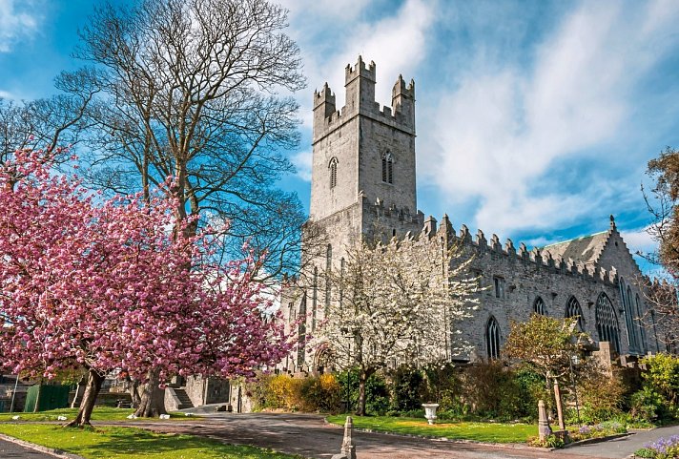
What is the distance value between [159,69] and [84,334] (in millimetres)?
12048

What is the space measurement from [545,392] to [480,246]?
1252cm

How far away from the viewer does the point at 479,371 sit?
2111 cm

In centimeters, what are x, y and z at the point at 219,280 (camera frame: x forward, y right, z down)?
(1348, -318, 134)

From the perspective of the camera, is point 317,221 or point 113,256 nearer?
point 113,256

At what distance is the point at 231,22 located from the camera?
19672 mm

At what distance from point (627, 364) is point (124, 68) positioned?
897 inches

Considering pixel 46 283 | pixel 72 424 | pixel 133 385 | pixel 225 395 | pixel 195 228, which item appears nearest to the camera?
pixel 46 283

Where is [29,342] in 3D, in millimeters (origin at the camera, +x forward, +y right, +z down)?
(10914, -6675, 2420)

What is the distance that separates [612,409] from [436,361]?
6.82 meters

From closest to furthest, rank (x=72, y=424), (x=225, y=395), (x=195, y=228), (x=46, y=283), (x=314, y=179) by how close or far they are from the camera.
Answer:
(x=46, y=283) < (x=72, y=424) < (x=195, y=228) < (x=225, y=395) < (x=314, y=179)

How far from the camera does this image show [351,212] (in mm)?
33344

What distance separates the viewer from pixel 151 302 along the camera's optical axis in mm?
11844

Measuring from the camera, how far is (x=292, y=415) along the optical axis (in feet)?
73.0

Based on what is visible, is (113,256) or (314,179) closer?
(113,256)

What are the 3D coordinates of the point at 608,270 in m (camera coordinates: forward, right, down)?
(40.09, 21.28, 3.24)

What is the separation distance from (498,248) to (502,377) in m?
12.5

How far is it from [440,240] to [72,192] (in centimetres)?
1885

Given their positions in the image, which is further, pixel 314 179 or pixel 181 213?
pixel 314 179

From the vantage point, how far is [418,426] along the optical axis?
16.6 meters

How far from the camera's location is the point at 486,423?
61.4 feet

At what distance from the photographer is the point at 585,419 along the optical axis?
59.4 ft

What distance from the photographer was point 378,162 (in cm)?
3956
